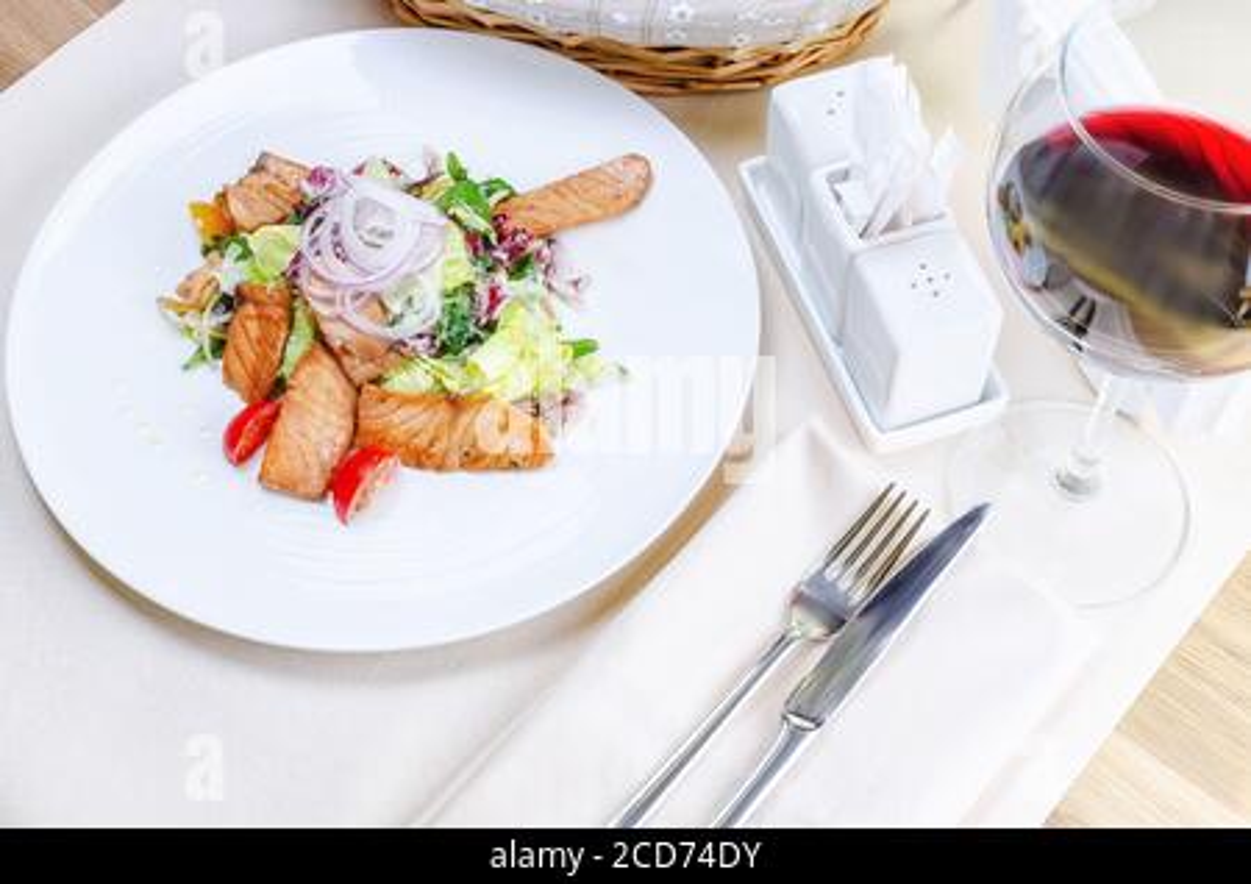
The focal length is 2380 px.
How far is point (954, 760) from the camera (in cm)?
84.1
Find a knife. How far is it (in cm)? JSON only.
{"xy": [852, 663], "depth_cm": 85.3}
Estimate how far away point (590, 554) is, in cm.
89.1
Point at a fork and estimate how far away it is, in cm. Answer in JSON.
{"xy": [802, 626], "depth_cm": 87.3}
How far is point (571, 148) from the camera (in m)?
1.020
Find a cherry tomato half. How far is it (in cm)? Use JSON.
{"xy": [360, 479], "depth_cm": 90.4}
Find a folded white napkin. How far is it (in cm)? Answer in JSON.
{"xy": [724, 629], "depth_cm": 87.6}
